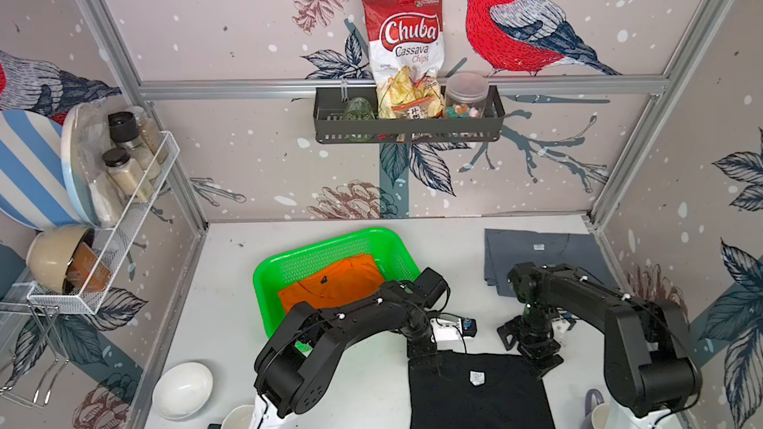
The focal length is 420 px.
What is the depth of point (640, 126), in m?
1.03
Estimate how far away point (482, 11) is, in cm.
86.7
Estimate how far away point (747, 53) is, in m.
0.78
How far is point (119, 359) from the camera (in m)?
0.91
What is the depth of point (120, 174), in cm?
77.0
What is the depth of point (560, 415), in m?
0.86
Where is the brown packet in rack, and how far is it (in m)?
(86, 270), 0.651 m
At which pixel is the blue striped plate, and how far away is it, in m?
(16, 155), 0.657 m
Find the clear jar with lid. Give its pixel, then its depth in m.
(467, 91), 0.839 m
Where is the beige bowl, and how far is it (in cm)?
(50, 250), 60.7 cm
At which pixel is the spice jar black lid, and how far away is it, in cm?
(123, 126), 79.8 cm
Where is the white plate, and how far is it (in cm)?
(83, 136), 67.3 cm
